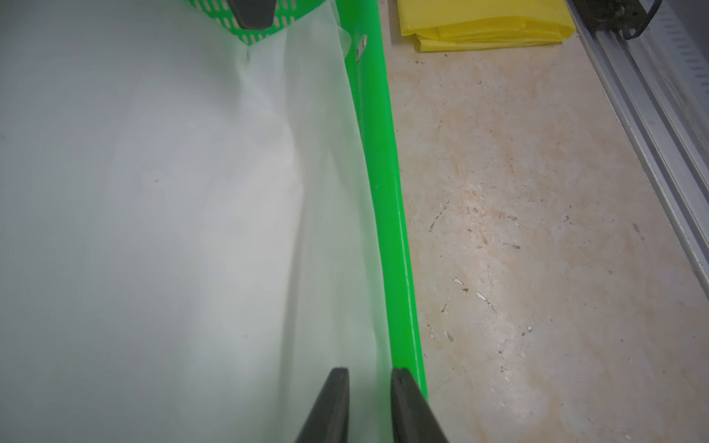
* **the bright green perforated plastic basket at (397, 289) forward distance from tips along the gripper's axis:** 31 millimeters.
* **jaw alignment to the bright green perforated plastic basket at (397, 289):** Right 16 millimeters, then up 14 millimeters.
